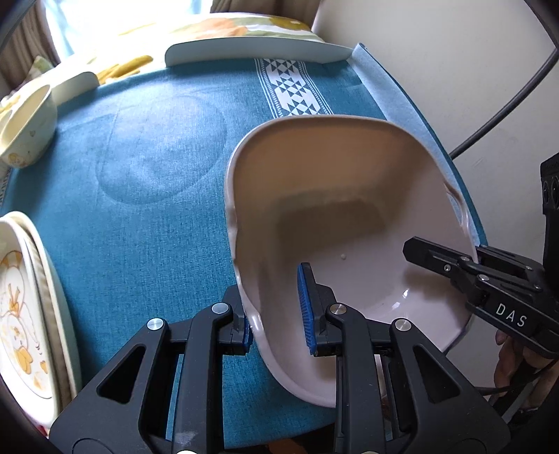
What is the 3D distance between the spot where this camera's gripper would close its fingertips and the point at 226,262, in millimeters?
34

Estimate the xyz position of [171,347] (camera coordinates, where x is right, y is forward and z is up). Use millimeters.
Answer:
(-40, 61, -49)

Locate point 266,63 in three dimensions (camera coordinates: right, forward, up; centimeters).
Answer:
(-1.7, 22.2, 18.9)

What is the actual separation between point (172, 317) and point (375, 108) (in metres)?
0.290

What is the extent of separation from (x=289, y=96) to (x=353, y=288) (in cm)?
19.2

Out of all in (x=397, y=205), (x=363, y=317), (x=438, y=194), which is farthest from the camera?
(x=397, y=205)

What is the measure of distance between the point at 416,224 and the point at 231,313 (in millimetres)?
142

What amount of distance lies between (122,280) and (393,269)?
0.195 metres

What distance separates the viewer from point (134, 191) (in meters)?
0.136

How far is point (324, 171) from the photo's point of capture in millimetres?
142

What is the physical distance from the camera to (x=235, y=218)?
0.260 ft

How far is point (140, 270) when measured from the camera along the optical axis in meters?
0.116

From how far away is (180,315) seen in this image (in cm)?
11.1

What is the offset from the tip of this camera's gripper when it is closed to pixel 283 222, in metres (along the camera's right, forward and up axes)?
(0.003, 0.010, 0.029)

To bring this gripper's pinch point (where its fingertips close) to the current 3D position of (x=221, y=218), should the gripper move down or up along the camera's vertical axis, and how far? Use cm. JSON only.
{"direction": "up", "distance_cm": 3.2}

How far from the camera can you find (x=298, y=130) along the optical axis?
10.9 centimetres

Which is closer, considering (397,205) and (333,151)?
(333,151)

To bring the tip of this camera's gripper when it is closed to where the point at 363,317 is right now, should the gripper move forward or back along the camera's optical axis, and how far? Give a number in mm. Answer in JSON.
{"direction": "back", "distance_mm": 62}

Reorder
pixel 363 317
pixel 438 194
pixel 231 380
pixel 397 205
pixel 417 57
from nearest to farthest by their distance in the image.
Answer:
pixel 363 317 < pixel 231 380 < pixel 438 194 < pixel 397 205 < pixel 417 57

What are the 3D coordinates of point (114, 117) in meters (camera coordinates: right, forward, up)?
(-0.174, 0.158, 0.102)

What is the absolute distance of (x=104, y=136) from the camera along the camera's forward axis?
148mm

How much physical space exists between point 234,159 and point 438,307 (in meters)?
0.158

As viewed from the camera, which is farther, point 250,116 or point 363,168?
point 250,116

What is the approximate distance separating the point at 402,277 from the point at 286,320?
0.095m

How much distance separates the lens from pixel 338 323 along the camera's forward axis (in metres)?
0.068

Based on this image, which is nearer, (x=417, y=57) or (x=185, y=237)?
(x=185, y=237)

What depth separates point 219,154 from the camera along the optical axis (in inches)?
6.33
